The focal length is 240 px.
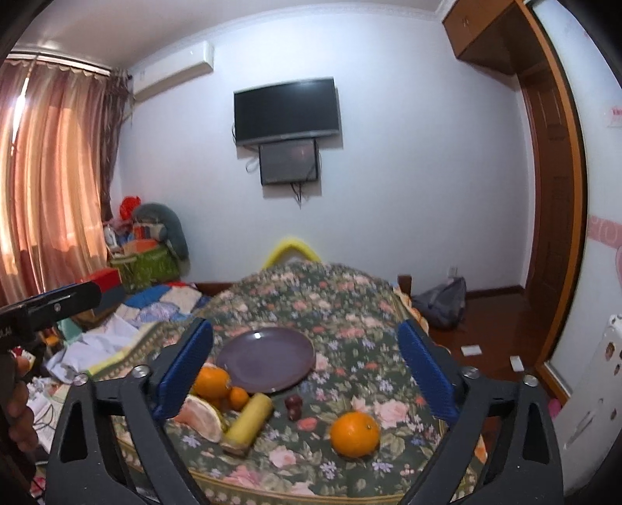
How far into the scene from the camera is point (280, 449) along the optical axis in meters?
0.24

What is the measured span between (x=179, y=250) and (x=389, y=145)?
68.61 inches

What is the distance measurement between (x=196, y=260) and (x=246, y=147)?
983 mm

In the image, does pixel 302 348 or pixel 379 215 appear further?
pixel 379 215

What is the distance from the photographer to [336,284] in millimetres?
797

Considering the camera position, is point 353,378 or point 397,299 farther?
point 397,299

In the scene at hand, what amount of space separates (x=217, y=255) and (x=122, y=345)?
4.123ft

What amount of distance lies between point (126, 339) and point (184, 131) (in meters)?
1.65

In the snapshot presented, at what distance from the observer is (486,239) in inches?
59.89

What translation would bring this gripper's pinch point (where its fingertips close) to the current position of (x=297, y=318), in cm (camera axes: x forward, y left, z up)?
(48.5, 1.9, -12.1)

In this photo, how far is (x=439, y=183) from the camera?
146.8 cm

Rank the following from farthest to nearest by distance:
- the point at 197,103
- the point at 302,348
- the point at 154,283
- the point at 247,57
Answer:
the point at 197,103
the point at 247,57
the point at 154,283
the point at 302,348

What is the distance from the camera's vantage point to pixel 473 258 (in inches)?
62.27

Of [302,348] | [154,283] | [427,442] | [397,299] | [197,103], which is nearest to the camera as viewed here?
[427,442]

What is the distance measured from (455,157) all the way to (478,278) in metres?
1.00

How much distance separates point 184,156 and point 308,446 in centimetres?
199.8

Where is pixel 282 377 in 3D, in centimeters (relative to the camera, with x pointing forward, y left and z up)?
(38.1, 3.8, -20.8)

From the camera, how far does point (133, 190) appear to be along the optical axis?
176.4 centimetres

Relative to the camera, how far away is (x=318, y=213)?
164.2 cm

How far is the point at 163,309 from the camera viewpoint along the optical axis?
100.2 centimetres

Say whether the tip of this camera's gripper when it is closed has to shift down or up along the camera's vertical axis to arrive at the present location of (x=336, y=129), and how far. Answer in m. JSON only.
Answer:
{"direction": "up", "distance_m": 0.868}

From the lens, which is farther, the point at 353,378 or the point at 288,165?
the point at 288,165

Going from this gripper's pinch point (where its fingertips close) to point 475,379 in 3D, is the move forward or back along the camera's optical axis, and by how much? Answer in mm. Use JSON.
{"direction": "back", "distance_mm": 71}

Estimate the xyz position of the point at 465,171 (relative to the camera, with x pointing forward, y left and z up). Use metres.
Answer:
(1.408, -1.201, 0.639)

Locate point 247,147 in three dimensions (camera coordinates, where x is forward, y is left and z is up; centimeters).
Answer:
(156.9, 41.0, 79.2)

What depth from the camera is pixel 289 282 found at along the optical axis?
2.643ft

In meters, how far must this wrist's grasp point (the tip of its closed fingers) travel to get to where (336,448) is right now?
0.23
